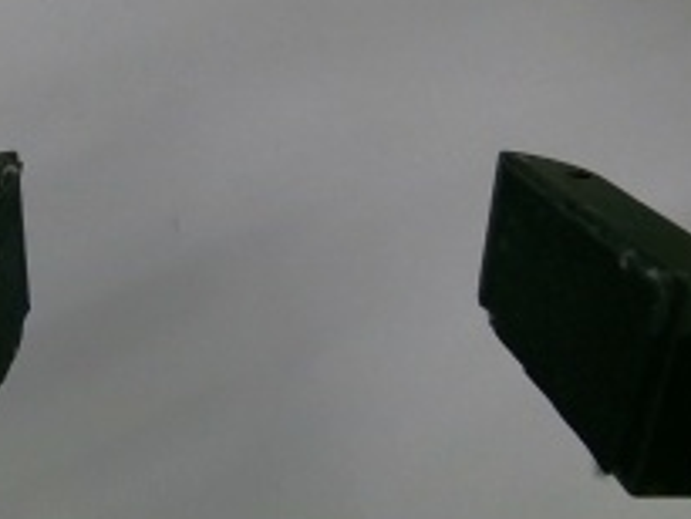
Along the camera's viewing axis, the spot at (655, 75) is 23.6 cm out.
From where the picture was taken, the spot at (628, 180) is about 22.3 cm away.
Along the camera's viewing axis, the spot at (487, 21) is 22.4 cm out.
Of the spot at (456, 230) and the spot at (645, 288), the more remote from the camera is the spot at (456, 230).
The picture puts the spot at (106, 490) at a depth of 16.2 cm.
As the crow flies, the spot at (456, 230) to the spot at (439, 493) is 6.7 cm.
